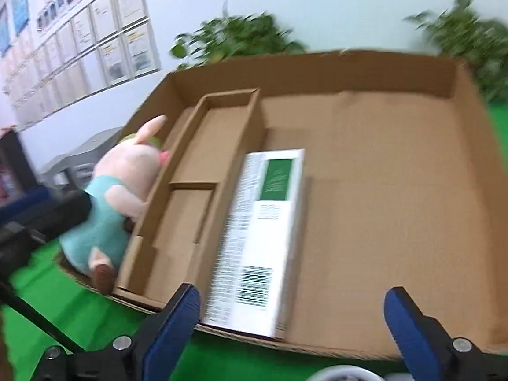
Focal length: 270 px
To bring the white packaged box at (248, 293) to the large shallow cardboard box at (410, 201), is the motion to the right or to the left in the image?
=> right
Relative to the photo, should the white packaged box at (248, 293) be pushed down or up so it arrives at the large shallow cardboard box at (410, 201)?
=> up
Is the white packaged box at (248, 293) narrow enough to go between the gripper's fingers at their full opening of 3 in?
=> yes
